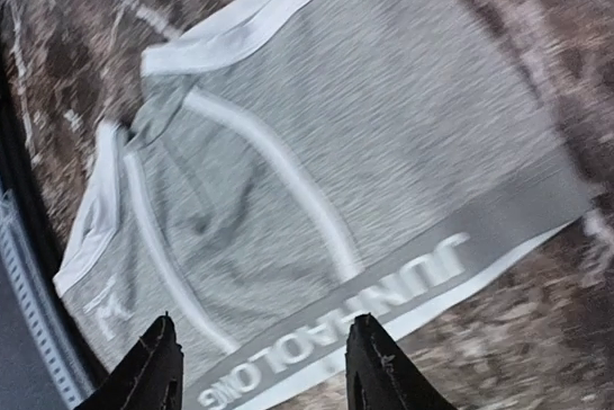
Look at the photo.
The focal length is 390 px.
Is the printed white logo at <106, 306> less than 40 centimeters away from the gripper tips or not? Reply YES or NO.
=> YES
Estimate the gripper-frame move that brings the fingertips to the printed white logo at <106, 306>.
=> left by 12.5 centimeters, down by 14.0 centimeters, forward by 13.4 centimeters
